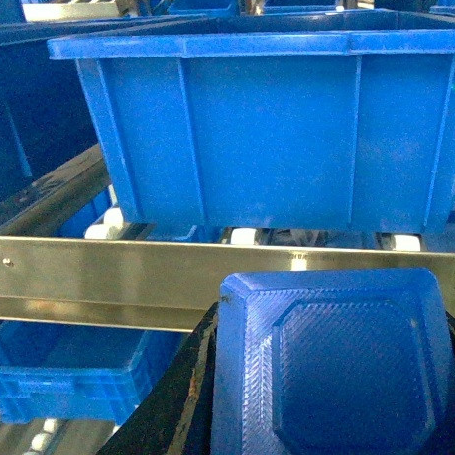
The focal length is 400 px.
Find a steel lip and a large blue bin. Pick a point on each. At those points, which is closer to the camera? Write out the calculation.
Steel lip: pixel (78, 278), depth ~ 36.2 cm
Large blue bin: pixel (276, 128), depth ~ 32.3 cm
Depths: 32.3 < 36.2
Closer to the camera: large blue bin
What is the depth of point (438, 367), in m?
0.074
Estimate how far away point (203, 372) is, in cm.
6.7
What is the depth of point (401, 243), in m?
0.353
